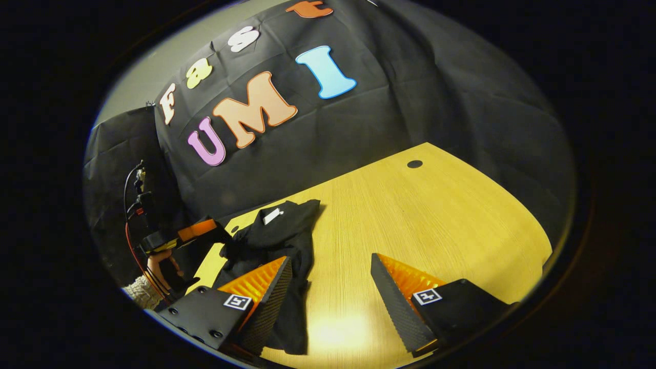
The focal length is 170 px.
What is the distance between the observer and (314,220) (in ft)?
1.546

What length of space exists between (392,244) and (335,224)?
0.164 m

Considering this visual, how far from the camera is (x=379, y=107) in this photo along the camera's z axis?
51.3cm

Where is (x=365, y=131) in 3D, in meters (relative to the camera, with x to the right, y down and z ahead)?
(0.155, -0.295, 0.581)

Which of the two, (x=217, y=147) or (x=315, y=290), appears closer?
(x=315, y=290)

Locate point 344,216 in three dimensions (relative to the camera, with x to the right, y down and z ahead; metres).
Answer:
(0.052, 0.046, 0.426)

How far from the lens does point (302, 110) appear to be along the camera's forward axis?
57.7cm

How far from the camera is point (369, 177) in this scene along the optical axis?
0.542 meters

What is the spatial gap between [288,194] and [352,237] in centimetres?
53.5

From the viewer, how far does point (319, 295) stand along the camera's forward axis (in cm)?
25.5

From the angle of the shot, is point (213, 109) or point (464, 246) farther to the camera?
point (213, 109)

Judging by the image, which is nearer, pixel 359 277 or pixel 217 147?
pixel 359 277

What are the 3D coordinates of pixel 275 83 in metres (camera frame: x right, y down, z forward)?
(-0.197, -0.543, 0.510)

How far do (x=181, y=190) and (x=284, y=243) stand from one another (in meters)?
1.033

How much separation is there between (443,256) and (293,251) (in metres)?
0.304

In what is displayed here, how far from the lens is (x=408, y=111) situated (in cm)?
50.1

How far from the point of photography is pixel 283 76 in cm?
49.3

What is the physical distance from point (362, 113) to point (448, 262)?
0.592m

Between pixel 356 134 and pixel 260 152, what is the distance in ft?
1.419

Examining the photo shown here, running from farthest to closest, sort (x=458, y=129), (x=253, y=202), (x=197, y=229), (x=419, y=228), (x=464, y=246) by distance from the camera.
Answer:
(x=253, y=202) > (x=458, y=129) > (x=419, y=228) > (x=197, y=229) > (x=464, y=246)

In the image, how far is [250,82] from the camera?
1.639 ft

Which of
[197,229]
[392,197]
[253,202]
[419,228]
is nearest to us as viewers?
[197,229]

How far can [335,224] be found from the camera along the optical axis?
0.414 metres
